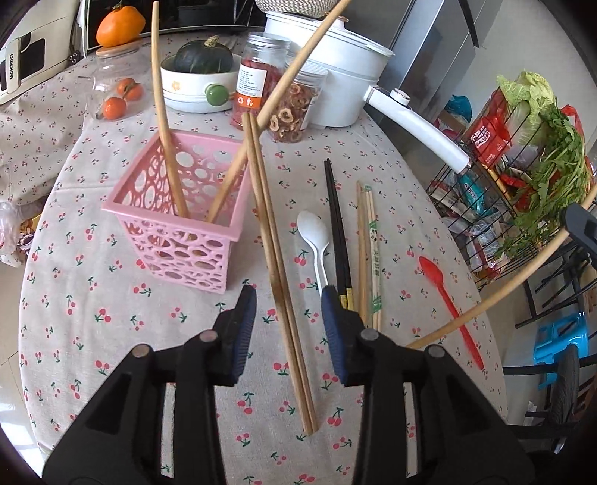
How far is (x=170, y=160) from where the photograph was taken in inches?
5.13

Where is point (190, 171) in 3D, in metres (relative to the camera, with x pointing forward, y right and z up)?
(0.156, -0.073, 0.047)

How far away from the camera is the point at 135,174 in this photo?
10.9 cm

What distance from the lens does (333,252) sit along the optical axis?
9.25 inches

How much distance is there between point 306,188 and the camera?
276mm

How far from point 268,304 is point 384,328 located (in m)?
0.116

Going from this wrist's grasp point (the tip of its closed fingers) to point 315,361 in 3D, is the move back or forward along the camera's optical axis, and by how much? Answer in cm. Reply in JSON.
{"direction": "forward", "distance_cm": 3.7}

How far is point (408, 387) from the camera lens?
16.5cm

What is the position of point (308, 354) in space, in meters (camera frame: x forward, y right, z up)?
(0.170, 0.017, -0.098)

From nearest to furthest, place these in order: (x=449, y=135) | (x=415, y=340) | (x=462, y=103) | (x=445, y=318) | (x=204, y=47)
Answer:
(x=415, y=340) → (x=445, y=318) → (x=204, y=47) → (x=462, y=103) → (x=449, y=135)

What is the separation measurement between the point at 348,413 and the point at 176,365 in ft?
0.520

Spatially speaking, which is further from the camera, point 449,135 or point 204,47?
point 449,135

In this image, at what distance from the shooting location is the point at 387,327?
200 millimetres

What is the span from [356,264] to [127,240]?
0.232 metres

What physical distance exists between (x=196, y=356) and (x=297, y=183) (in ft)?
0.783

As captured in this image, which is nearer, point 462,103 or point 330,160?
point 330,160

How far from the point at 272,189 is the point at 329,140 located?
0.541 feet

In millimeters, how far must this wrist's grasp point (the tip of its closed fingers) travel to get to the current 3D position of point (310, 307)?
73

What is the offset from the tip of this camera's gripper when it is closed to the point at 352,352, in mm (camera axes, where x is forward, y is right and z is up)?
(-58, 23, -8)

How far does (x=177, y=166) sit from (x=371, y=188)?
26.3 cm

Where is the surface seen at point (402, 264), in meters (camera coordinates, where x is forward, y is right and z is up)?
(0.250, 0.137, -0.035)

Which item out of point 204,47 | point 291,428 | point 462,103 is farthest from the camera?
point 462,103

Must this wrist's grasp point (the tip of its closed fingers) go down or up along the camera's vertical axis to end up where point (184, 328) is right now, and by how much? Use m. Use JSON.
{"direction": "down", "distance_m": 0.039}

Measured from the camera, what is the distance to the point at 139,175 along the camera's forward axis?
116mm

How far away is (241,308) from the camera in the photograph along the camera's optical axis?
96mm

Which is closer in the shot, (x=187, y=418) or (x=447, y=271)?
(x=187, y=418)

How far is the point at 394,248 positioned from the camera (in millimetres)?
262
